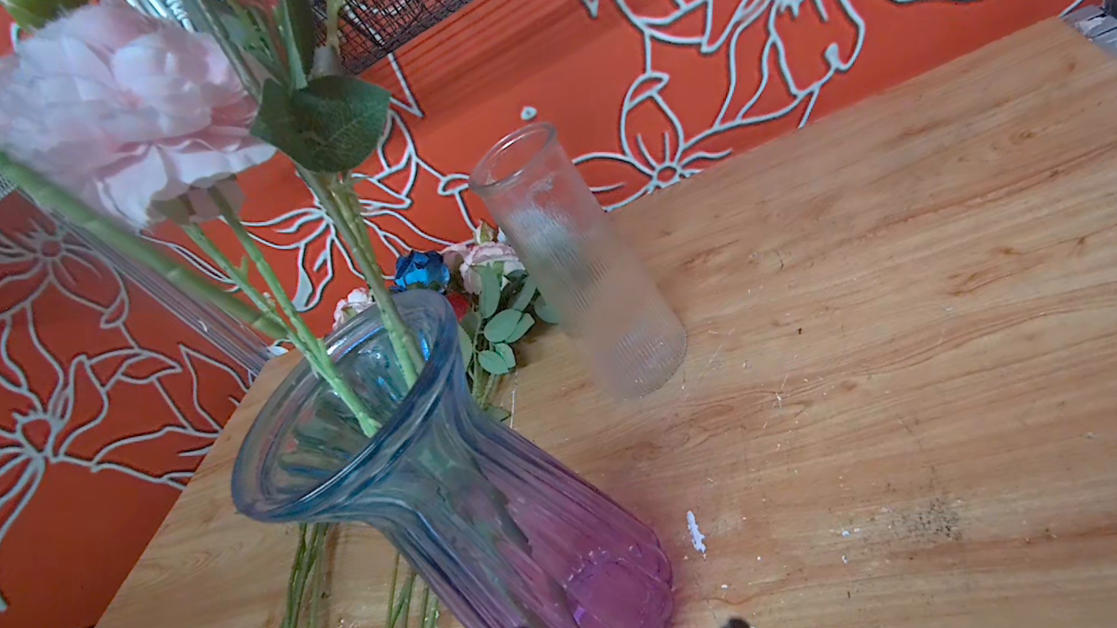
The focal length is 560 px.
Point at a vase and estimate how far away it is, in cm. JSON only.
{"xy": [523, 545], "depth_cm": 25.3}
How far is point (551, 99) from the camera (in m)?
0.639
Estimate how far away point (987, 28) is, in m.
0.558
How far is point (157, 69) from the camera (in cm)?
17.2
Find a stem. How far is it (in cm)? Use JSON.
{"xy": [81, 216], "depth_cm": 17.9}
